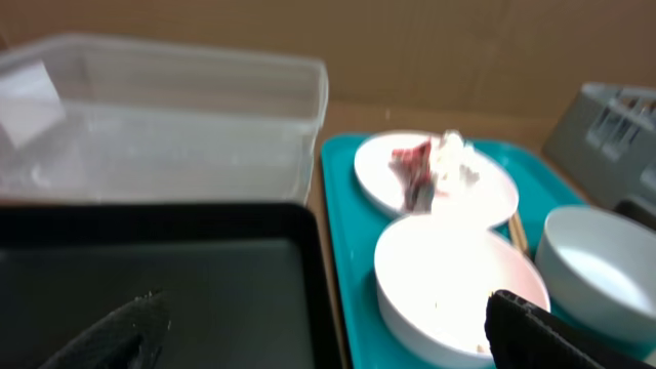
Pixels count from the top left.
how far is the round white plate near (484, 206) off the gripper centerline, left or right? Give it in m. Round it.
0.17 to the right
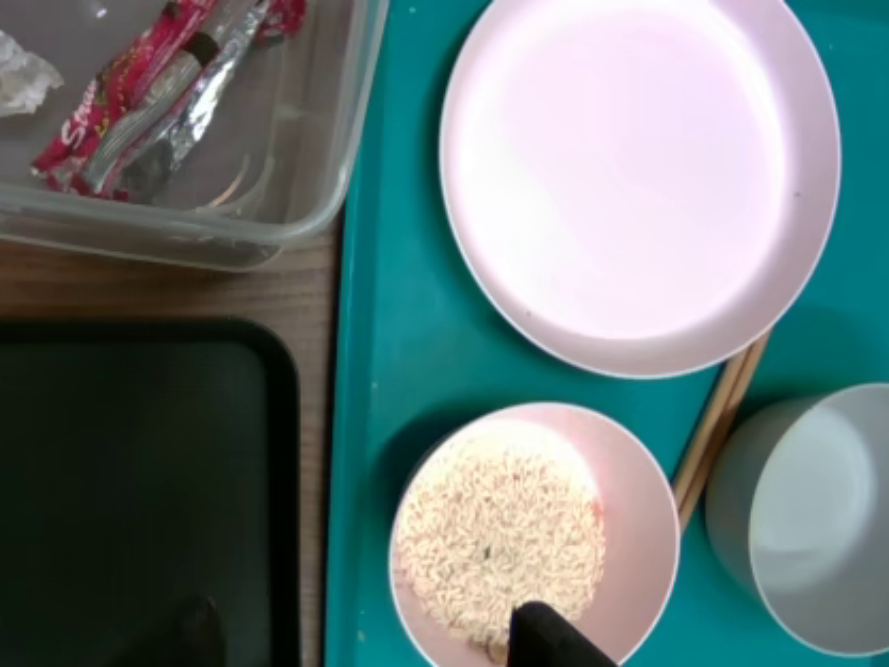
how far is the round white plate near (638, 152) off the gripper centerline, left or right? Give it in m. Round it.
0.12 to the right
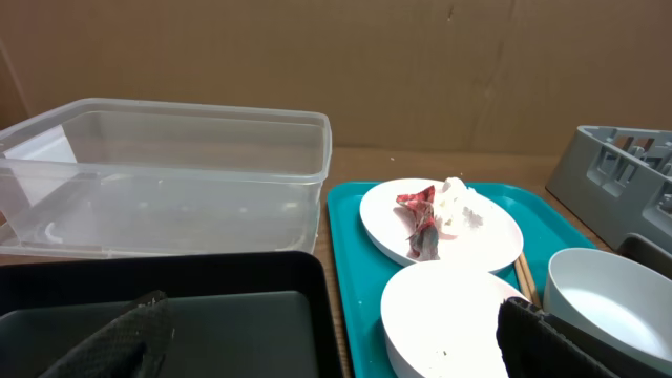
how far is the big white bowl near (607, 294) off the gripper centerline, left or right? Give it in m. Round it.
0.26 to the right
